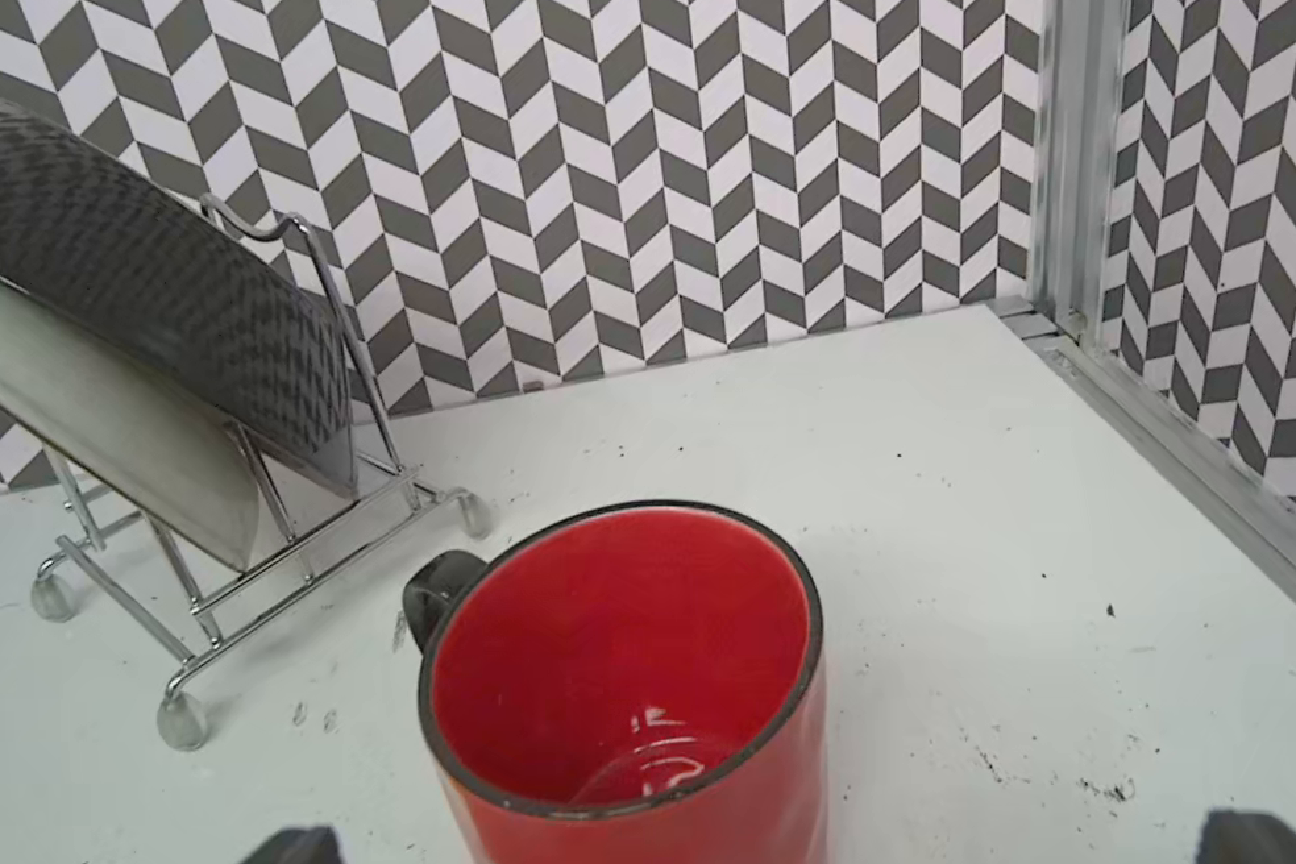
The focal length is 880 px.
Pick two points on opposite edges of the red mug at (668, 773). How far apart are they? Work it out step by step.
Actual span ≈ 7.6 cm
Edges: (452, 805), (824, 751)
Span in pixels = √((824 − 452)² + (805 − 751)²) = 376 px
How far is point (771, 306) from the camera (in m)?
0.522
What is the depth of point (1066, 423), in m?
0.419
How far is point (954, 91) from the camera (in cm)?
49.2
